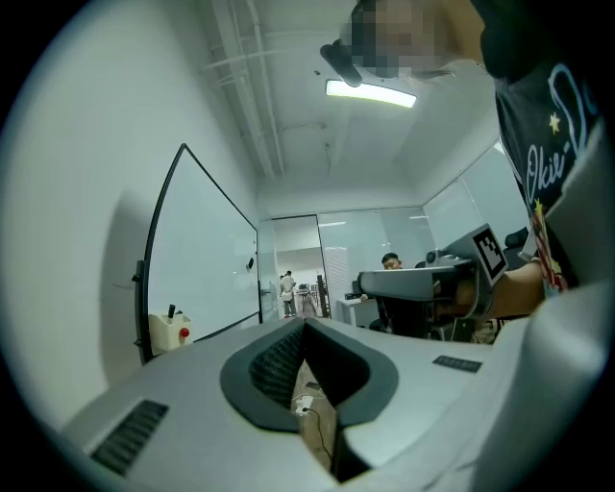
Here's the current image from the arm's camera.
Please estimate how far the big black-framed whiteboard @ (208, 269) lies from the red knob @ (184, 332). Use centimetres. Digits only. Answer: 37.4
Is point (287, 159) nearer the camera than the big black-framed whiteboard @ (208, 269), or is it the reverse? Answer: big black-framed whiteboard @ (208, 269)
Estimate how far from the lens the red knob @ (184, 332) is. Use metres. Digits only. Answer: 0.327
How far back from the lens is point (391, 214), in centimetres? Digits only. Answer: 248.1
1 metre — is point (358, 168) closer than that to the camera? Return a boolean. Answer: False
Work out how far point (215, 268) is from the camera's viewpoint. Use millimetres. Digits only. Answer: 714
